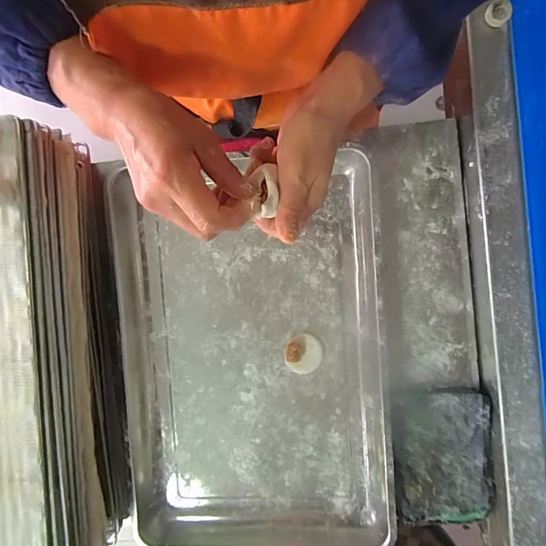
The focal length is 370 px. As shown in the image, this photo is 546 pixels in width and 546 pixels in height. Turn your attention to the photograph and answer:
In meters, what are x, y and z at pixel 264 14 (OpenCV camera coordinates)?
(-0.005, -0.173, 0.239)

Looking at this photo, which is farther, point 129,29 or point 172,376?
point 172,376

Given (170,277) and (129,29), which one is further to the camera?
(170,277)

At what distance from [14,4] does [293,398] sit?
0.542m

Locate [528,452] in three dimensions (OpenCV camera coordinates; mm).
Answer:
(347, 243, 497)

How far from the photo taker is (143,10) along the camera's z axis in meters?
0.249

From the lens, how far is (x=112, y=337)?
62.7 centimetres

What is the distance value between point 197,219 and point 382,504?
1.740 feet

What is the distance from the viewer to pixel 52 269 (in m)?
0.482

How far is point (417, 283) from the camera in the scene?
1.786 feet

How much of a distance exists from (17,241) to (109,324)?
21.3 cm

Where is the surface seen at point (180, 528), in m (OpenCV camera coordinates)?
(-0.145, 0.401, 0.607)

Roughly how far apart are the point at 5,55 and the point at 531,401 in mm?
662

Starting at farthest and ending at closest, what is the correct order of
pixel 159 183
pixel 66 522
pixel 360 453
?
pixel 360 453, pixel 66 522, pixel 159 183

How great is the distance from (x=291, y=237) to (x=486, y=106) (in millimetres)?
379

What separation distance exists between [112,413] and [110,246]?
271mm

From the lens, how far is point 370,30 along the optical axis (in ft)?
0.824

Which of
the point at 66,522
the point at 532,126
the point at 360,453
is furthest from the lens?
the point at 360,453

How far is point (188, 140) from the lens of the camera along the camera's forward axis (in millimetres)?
255

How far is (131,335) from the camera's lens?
1.882 feet

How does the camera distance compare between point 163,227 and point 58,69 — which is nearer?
point 58,69

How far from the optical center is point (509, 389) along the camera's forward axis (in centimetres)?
49.2

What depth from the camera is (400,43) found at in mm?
243
